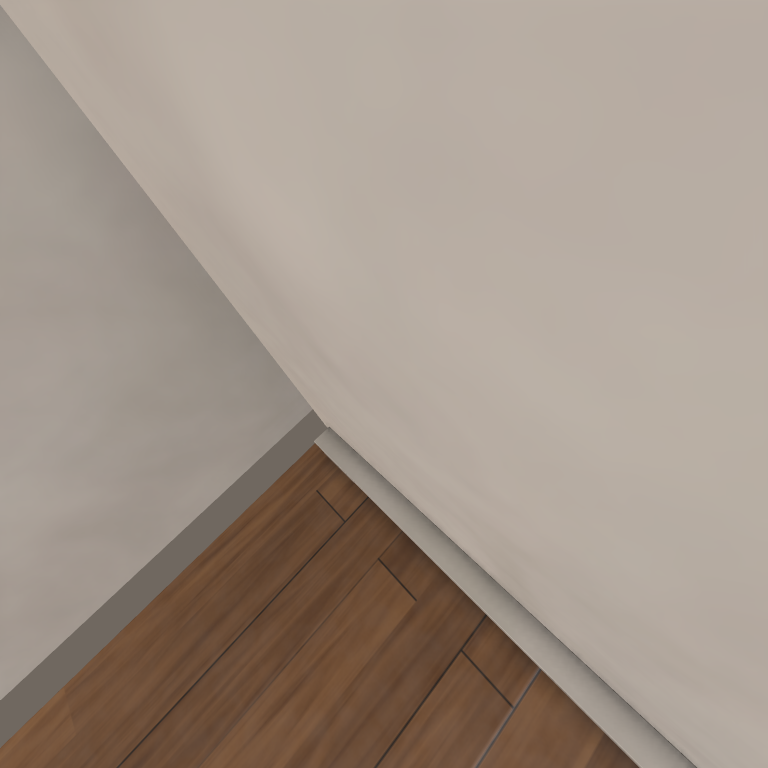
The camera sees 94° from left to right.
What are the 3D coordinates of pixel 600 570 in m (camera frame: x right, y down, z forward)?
(0.151, 0.130, 0.250)

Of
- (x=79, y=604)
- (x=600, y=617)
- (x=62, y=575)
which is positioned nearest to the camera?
(x=600, y=617)

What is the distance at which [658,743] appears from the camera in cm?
58.3

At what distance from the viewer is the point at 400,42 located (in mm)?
88

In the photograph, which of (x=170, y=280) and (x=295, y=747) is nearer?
(x=170, y=280)

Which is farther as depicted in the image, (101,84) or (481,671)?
(481,671)

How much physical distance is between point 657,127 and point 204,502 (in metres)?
1.212

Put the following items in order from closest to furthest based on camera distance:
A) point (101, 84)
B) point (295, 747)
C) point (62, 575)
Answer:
point (101, 84) < point (295, 747) < point (62, 575)

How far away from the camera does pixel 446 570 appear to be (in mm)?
778

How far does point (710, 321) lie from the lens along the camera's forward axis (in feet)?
0.269

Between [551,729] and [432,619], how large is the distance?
27.4 centimetres

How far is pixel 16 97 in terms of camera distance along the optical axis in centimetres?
44.4

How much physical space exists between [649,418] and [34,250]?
2.477 ft

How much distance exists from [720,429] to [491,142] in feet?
0.328

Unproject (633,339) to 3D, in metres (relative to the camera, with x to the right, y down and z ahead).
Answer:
(0.070, -0.012, 0.100)

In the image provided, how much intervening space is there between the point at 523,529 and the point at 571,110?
1.048ft

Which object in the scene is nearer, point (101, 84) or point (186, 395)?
point (101, 84)

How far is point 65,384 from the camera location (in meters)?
0.644

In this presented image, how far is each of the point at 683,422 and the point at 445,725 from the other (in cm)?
90.1

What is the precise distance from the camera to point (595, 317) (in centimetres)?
10.4

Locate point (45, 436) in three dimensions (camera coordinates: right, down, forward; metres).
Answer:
(-0.628, 0.097, 0.665)

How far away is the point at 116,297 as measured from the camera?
2.066 feet

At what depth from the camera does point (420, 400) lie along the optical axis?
27.2cm
